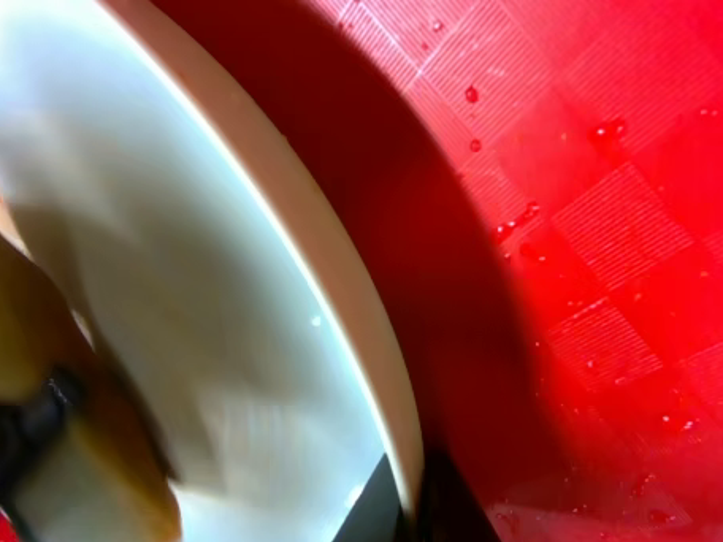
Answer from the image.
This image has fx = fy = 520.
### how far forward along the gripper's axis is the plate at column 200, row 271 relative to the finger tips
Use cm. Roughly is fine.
Estimated 2 cm.

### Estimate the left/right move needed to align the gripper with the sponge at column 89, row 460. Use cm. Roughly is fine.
Just about 8 cm to the left.

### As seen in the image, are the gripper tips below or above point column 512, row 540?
The gripper tips appear above point column 512, row 540 in the image.

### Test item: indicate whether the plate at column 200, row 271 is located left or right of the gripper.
It's left for the plate at column 200, row 271.

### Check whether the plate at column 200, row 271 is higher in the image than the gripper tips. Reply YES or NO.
YES.

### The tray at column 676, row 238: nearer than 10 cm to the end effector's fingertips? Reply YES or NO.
YES

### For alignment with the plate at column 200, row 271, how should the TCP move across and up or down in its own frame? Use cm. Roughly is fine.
Move the gripper 4 cm to the left and 3 cm up.

